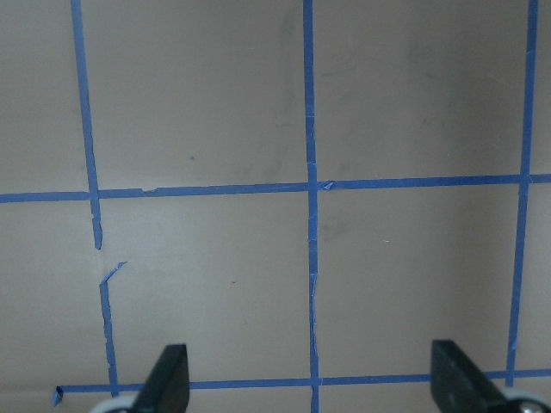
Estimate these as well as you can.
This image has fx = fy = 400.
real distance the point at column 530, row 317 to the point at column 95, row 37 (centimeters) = 58.3
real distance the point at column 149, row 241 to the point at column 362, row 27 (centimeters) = 32.9
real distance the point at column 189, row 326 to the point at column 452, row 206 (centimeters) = 33.3
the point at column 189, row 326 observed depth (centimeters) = 47.1
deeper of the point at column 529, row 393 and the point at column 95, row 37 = point at column 529, row 393
